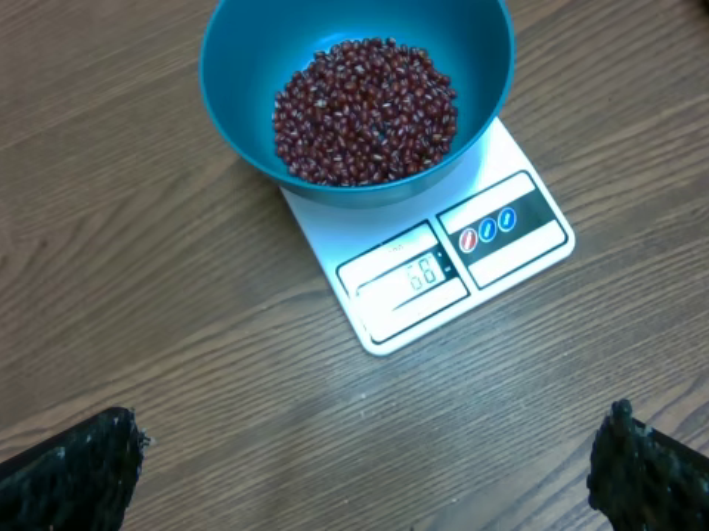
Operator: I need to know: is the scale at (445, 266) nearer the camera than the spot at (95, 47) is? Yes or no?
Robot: Yes
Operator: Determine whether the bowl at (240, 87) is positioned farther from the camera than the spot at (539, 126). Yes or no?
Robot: No
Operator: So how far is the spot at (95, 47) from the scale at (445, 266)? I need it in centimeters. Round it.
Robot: About 35 cm apart.
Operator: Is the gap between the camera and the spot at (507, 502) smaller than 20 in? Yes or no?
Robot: Yes
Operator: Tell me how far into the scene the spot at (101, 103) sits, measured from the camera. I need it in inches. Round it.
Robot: The spot at (101, 103) sits about 15 in away.
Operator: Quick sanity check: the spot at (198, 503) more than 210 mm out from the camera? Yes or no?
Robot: Yes
